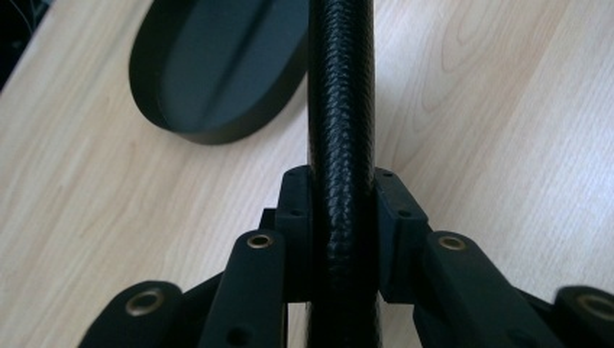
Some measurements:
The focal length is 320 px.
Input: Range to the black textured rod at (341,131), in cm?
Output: Roughly 9.2 centimetres from the viewpoint.
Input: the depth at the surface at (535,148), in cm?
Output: Somewhere near 18.0 centimetres.
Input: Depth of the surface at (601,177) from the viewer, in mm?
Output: It's roughly 167 millimetres from the lens.
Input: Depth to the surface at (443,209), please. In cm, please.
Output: About 19.0 centimetres.
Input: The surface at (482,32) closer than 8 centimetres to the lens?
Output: No.
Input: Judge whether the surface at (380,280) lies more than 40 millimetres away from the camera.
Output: Yes.
